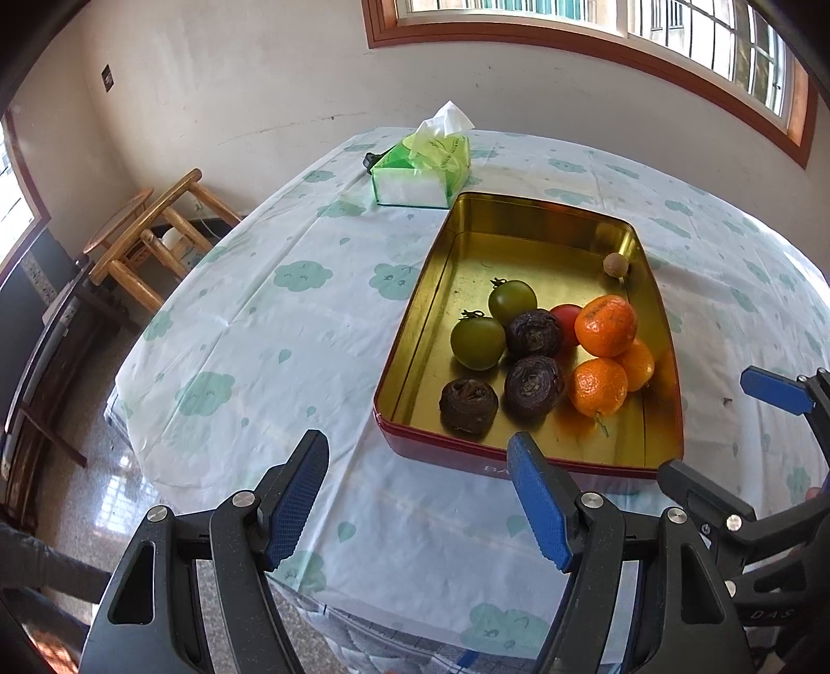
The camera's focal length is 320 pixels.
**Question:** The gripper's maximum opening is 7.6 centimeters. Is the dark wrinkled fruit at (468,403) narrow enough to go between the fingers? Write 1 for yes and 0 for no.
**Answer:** 1

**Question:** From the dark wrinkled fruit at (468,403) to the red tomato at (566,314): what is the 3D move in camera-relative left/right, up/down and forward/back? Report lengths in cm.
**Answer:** 7.6 right / 5.7 up / 2.4 forward

